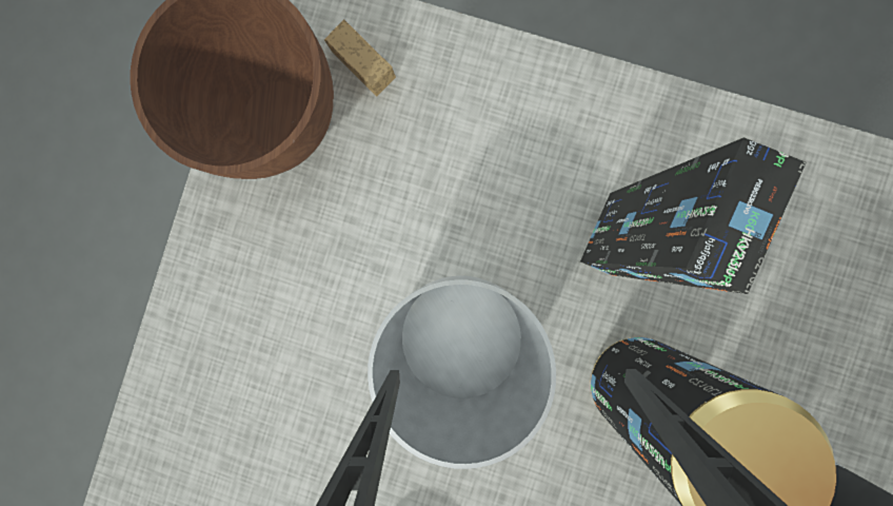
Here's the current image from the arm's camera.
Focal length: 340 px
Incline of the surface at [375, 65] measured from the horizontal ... 0 deg
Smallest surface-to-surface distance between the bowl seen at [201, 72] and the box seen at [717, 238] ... 8.2 inches
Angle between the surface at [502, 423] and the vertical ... 1 deg
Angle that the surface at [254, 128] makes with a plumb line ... 90 deg
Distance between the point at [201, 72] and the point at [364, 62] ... 4.7 inches
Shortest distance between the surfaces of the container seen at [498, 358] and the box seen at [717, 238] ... 2.3 inches
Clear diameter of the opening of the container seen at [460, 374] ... 3.9 inches
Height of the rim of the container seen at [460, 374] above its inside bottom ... 3.1 inches
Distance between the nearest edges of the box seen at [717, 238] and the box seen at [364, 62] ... 7.7 inches
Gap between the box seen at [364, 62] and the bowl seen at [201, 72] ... 0.7 inches
